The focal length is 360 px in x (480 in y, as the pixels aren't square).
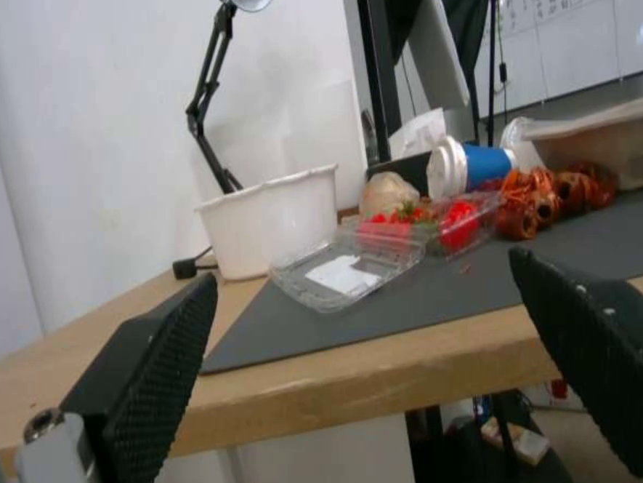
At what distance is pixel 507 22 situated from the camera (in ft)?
7.827

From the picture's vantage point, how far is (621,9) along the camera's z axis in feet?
7.507

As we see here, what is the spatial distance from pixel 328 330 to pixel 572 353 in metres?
0.186

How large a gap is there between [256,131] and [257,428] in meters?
0.727

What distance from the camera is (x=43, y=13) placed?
0.893 meters

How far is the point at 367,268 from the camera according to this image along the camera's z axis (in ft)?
1.173

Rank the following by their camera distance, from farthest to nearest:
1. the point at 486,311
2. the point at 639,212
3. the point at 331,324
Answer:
the point at 639,212
the point at 331,324
the point at 486,311

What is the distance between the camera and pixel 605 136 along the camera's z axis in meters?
0.364

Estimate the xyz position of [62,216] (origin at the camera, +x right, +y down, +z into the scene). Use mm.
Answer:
(-684, -50, 958)

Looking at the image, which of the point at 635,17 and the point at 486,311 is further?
the point at 635,17

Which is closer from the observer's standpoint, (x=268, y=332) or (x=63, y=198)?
(x=268, y=332)

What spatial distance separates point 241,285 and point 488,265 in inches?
12.81

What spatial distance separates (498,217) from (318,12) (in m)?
0.633

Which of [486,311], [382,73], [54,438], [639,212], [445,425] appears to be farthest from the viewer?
[445,425]

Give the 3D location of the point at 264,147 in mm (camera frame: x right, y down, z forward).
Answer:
(-137, -171, 872)

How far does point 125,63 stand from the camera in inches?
35.10

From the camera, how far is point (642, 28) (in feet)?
7.502

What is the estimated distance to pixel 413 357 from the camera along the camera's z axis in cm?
19.9

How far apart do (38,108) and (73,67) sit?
0.129 metres

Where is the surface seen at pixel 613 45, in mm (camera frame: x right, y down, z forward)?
(1973, -993, 2320)

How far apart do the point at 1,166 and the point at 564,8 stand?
3021 mm

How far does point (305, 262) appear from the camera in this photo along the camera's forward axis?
472 millimetres
